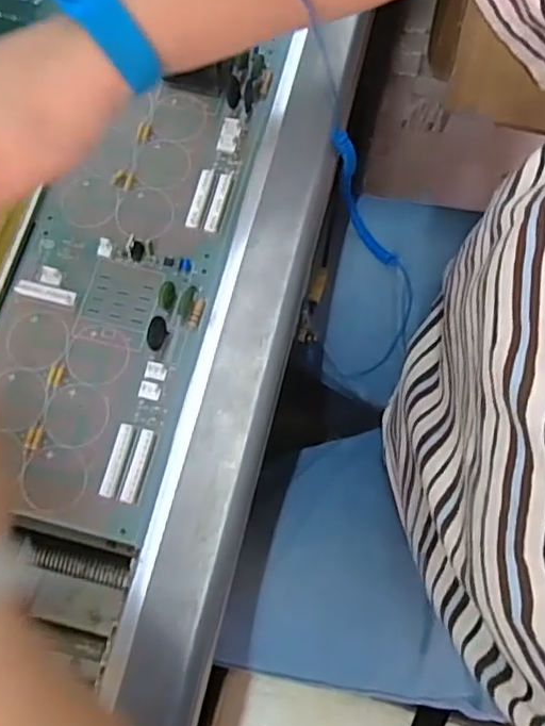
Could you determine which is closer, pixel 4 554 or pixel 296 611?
pixel 4 554

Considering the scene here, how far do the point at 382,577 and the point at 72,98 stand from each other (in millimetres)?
383

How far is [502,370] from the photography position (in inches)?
10.55

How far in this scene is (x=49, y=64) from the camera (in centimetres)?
25.6

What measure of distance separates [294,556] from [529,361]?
0.299 metres

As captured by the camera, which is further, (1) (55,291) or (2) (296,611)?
(2) (296,611)

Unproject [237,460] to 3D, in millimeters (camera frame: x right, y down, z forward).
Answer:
(-19, 52, 358)

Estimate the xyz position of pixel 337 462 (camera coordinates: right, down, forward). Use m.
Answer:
(0.054, 0.080, 0.539)

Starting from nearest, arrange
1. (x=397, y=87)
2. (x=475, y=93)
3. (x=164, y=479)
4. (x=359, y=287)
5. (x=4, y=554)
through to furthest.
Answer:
(x=4, y=554) → (x=164, y=479) → (x=475, y=93) → (x=359, y=287) → (x=397, y=87)

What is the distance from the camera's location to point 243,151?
1.361 ft

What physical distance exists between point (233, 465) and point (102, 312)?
122 mm

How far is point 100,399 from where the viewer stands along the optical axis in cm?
37.6

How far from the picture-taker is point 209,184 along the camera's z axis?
0.400m

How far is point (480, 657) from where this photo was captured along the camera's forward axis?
278mm

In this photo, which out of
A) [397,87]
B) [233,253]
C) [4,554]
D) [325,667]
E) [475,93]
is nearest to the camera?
[4,554]

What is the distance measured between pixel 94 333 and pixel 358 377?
0.266m

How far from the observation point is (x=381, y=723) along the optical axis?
1.788 feet

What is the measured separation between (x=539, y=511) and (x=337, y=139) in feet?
0.836

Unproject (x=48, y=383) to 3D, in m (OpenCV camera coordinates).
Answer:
(-0.129, 0.011, 0.377)

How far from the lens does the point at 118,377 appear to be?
0.378 m

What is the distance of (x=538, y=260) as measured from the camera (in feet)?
0.850

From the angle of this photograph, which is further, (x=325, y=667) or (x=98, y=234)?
(x=325, y=667)

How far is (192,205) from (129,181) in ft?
0.148
